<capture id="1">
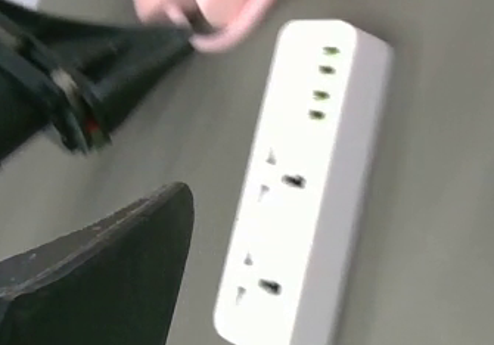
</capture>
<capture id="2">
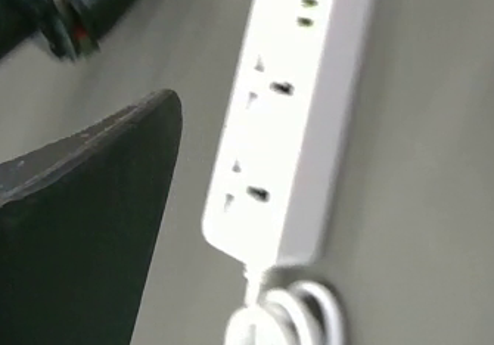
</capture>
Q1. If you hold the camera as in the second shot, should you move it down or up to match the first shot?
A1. up

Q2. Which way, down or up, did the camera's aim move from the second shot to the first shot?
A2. up

